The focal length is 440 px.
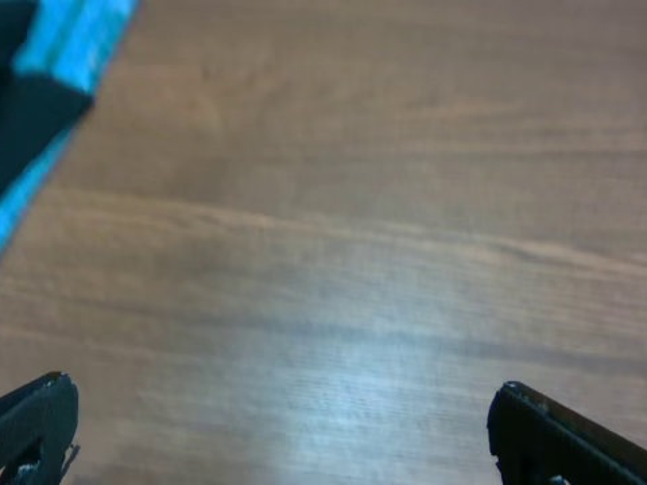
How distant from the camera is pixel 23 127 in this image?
10.86 inches

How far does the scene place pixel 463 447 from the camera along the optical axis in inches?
9.25

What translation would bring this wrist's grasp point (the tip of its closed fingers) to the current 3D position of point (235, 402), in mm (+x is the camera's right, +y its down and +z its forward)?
(-38, 51, 134)

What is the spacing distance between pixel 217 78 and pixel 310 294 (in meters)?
0.19

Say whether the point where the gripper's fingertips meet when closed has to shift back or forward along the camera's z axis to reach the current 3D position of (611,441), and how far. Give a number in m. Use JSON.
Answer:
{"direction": "back", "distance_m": 0.025}

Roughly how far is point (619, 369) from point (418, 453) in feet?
0.43

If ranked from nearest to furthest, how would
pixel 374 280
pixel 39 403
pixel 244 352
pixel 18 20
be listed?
1. pixel 39 403
2. pixel 244 352
3. pixel 374 280
4. pixel 18 20

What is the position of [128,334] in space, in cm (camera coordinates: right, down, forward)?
(-10.9, 5.2, 23.6)

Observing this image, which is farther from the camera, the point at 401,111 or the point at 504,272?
the point at 401,111

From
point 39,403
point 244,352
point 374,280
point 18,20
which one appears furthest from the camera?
point 18,20

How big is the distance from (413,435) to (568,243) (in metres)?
0.17

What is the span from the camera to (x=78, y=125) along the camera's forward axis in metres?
0.30

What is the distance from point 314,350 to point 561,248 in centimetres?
17.9

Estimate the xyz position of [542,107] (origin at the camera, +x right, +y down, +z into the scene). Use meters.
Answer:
(0.172, -0.107, 0.360)

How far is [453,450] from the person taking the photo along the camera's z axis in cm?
23.3

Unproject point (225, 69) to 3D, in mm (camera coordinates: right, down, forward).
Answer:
(-77, -136, 338)

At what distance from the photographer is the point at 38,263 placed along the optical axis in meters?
0.25

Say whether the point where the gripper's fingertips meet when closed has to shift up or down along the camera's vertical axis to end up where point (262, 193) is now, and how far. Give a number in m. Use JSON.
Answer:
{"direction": "up", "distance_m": 0.067}

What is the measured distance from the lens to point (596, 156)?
13.46 inches

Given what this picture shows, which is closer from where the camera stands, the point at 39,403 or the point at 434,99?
the point at 39,403

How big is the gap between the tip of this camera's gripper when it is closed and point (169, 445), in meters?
0.15

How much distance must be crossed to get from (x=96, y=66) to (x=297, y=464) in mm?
306

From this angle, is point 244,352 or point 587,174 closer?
point 244,352

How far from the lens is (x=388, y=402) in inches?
9.46

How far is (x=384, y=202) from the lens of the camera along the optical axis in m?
0.30

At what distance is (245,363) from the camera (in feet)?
0.78

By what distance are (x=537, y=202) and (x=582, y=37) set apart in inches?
7.83
